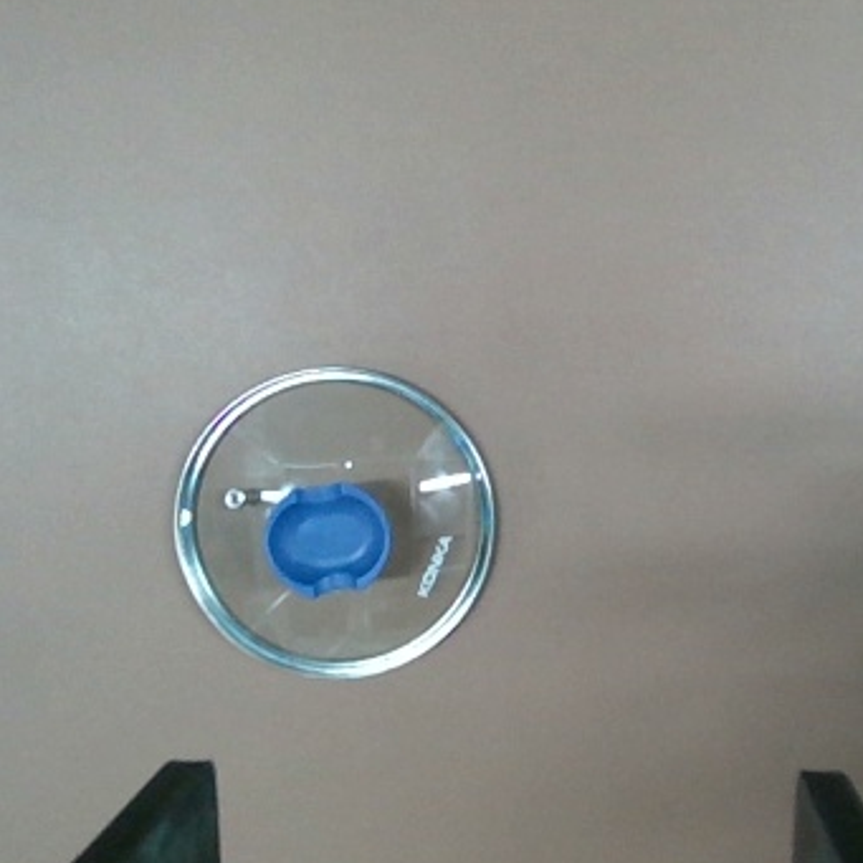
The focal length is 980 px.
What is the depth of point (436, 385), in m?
0.55
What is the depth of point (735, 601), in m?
0.58
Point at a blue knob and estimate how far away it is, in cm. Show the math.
Location: (327, 535)
Opposite edges: (266, 549), (391, 532)
Apparent size = sqrt((391 - 266)^2 + (549 - 532)^2) = 126 px
Actual size ≈ 6.5 cm
Distance from the camera = focal length * actual size / apparent size = 980 * 6.5 / 126 = 50.6 cm
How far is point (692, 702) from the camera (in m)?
0.58
